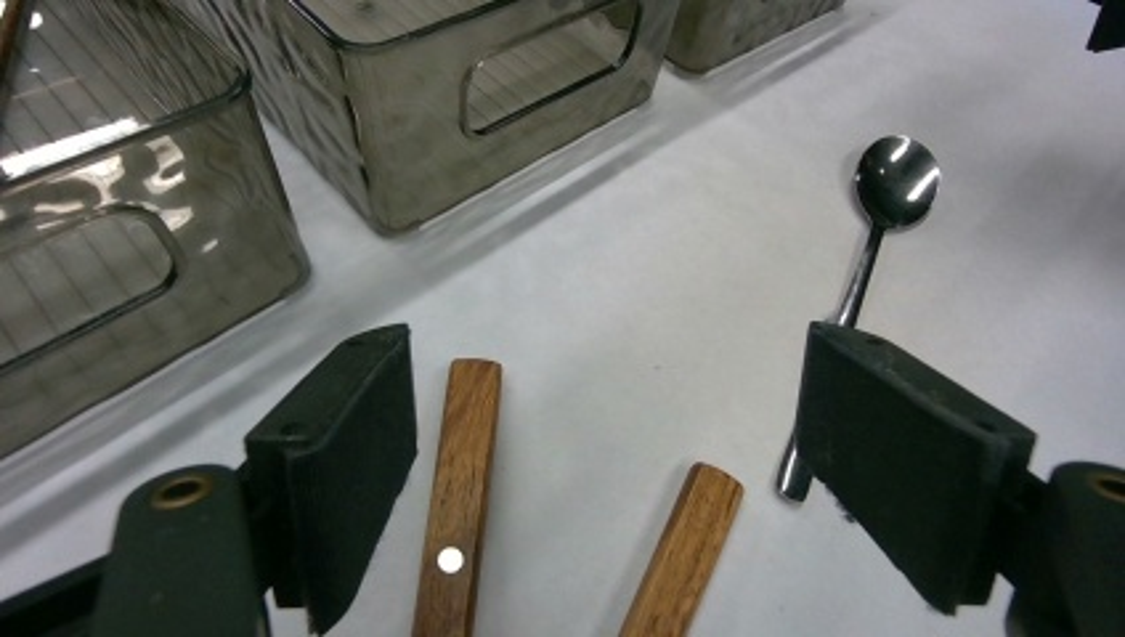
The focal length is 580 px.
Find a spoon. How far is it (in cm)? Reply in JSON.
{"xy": [895, 171], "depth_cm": 24.5}
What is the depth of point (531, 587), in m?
0.154
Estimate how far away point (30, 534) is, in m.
0.146
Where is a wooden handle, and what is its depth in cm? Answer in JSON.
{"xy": [444, 609], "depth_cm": 13.4}
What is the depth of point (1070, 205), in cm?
27.2
